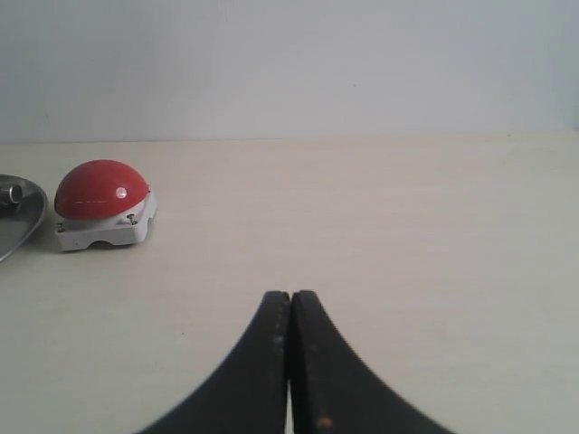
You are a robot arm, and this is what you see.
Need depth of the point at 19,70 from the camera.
648 mm
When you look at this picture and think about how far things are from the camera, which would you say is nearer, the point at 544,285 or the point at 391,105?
the point at 544,285
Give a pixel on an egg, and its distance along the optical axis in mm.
can't see any egg
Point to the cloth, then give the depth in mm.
not in this picture
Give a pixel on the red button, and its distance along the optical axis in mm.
99,190, 454 mm
